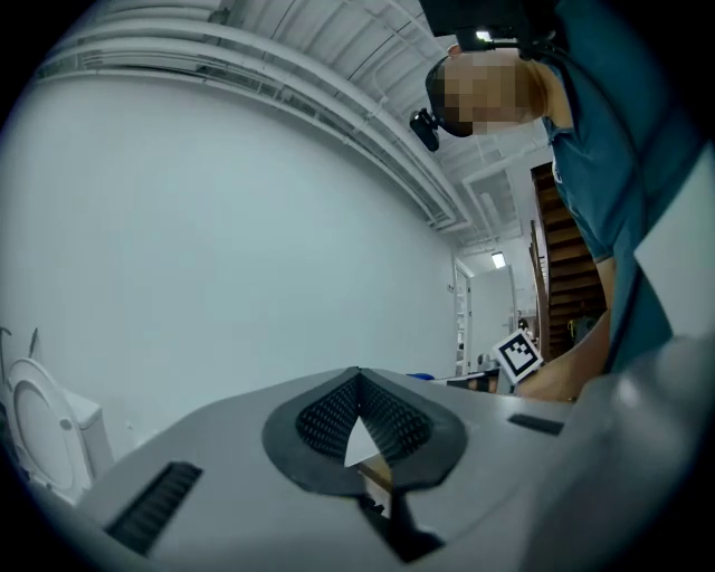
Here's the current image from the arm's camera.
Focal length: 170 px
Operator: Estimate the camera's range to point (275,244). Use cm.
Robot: Approximately 84.9cm
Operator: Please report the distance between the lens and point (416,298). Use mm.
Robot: Approximately 1594mm
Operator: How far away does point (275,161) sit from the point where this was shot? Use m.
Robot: Approximately 0.896m
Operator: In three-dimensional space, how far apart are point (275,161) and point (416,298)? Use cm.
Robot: Approximately 161.8cm
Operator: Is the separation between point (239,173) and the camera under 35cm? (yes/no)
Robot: No
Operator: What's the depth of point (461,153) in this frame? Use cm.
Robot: Approximately 134.5cm
